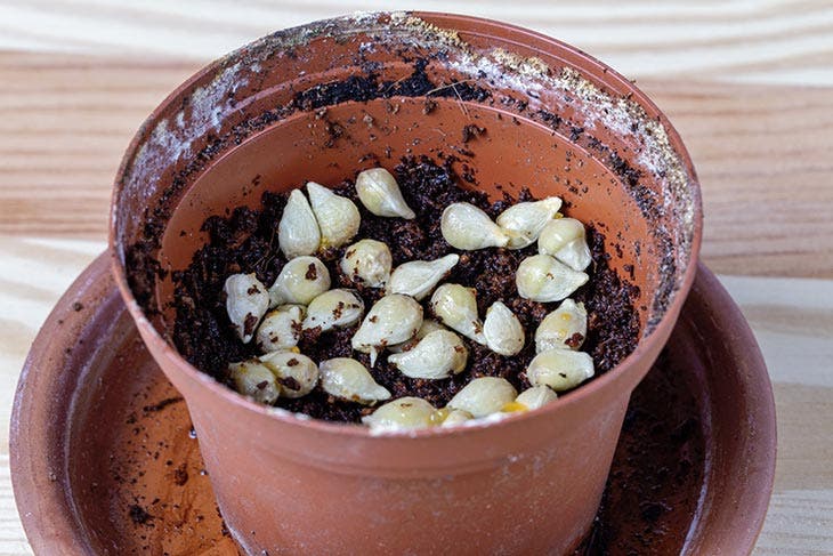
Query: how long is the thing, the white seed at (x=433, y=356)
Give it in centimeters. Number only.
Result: 1.3
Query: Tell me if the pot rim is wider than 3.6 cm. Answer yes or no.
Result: Yes.
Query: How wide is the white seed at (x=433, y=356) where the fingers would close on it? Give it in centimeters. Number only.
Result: 0.7
